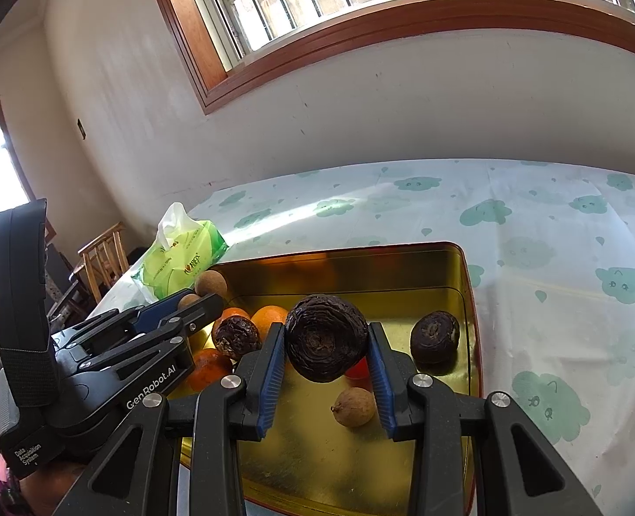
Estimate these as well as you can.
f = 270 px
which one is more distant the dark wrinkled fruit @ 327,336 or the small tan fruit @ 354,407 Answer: small tan fruit
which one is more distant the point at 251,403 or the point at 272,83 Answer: point at 272,83
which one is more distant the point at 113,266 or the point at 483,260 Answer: point at 113,266
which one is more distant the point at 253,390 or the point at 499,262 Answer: point at 499,262
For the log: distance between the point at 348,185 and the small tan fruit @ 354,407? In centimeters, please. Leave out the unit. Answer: 34.6
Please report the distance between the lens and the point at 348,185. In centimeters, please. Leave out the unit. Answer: 41.6
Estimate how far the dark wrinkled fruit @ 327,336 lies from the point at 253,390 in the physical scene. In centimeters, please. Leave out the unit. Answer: 4.4
